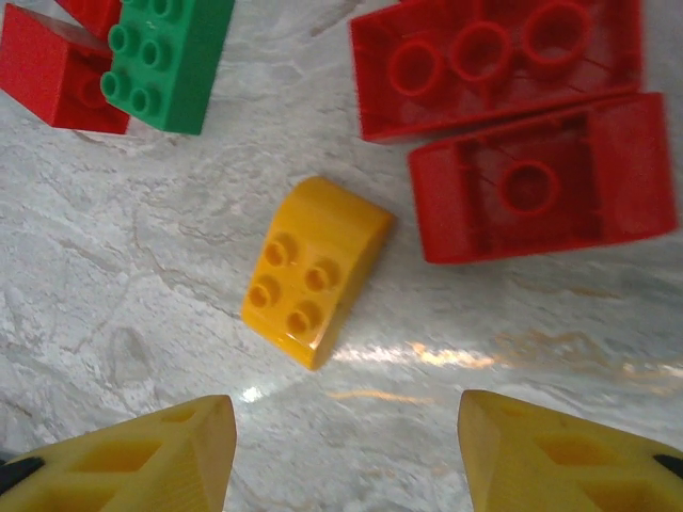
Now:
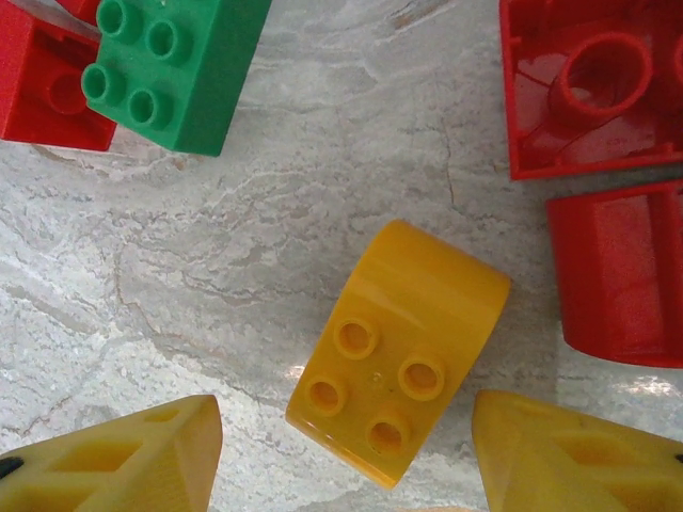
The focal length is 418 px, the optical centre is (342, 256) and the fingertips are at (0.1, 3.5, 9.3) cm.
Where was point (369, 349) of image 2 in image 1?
[285, 262]
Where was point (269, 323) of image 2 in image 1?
[237, 258]
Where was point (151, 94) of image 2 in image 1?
[144, 91]
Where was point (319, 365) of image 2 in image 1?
[257, 277]
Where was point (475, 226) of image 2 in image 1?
[370, 179]
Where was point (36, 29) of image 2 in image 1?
[71, 49]
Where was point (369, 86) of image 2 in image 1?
[297, 79]
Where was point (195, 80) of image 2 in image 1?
[175, 80]
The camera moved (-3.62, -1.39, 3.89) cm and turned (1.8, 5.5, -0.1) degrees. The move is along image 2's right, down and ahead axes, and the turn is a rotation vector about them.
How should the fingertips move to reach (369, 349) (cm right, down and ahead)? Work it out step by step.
In image 1: (285, 262)
Lens distortion: small
With the camera's turn undone = (285, 262) rotated by (-1.8, -5.5, 0.1) degrees = (243, 275)
Disparity in x = 243 - 369 = -126 px
Pixels from centre = 243 - 342 = -99 px
Depth = (focal length · move right - pixels from centre · move ahead) / disparity = (418 · (-3.62) - (-99) · 3.89) / (-126) = (-1513.16 - (-385.11)) / (-126) = -1128.05 / (-126) = 9.0 cm
Right of the camera = (x - centre x) · depth / focal length = (369 - 342) · 9.0 / 418 = 0.6 cm
Down from the camera = (y - centre y) · depth / focal length = (349 - 256) · 9.0 / 418 = 2.0 cm
From the fingertips = (right, down, depth) - fingertips = (0.6, 2.0, 9.0) - (0.1, 3.5, 9.3) = (0.5, -1.5, -0.3) cm
Is that point where the fingertips would close? maybe
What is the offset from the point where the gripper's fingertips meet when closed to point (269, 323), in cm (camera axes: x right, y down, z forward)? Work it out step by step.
In image 1: (237, 258)
Lens distortion: small
With the camera's turn undone = (237, 258) rotated by (-1.8, -5.5, 0.1) degrees = (193, 271)
Disparity in x = 193 - 269 = -76 px
Pixels from centre = 193 - 342 = -149 px
Depth = (focal length · move right - pixels from centre · move ahead) / disparity = (418 · (-3.62) - (-149) · 3.89) / (-76) = (-1513.16 - (-579.61)) / (-76) = -933.55 / (-76) = 12.3 cm
Right of the camera = (x - centre x) · depth / focal length = (269 - 342) · 12.3 / 418 = -2.1 cm
Down from the camera = (y - centre y) · depth / focal length = (323 - 256) · 12.3 / 418 = 2.0 cm
From the fingertips = (right, down, depth) - fingertips = (-2.1, 2.0, 12.3) - (0.1, 3.5, 9.3) = (-2.2, -1.5, 3.0) cm
Is that point where the fingertips would close? no
